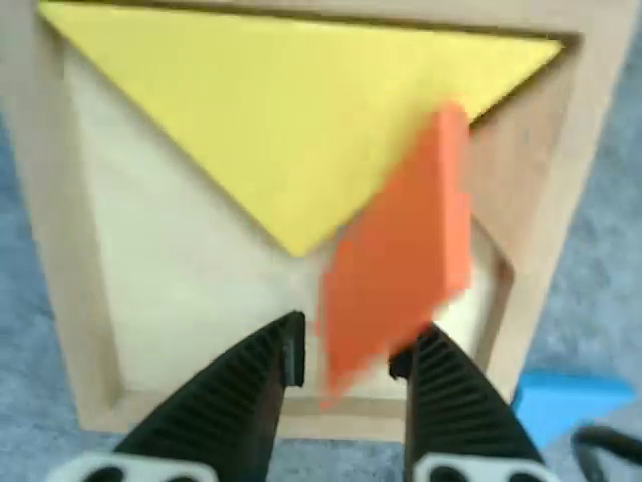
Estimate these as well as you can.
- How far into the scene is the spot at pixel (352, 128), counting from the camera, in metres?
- 0.080m
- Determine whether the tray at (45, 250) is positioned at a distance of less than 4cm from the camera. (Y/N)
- N
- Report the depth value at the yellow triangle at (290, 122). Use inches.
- 3.1in
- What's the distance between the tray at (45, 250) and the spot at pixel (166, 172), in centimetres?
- 2.8cm
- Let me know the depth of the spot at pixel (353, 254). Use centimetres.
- 9.0cm
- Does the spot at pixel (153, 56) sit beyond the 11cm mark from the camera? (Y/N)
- N
